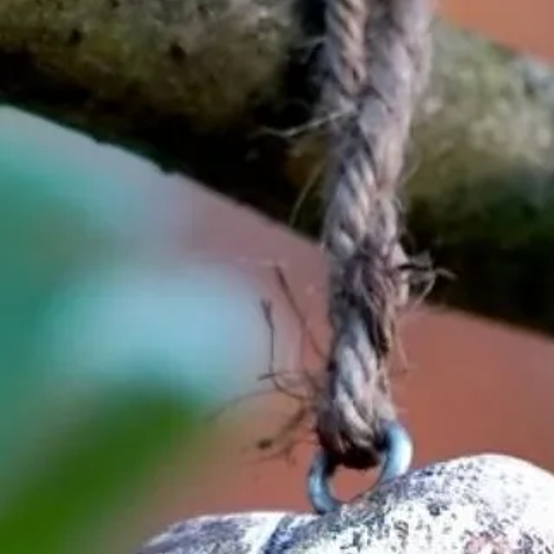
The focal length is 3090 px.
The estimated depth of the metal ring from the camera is 329 millimetres.
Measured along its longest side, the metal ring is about 12 millimetres.
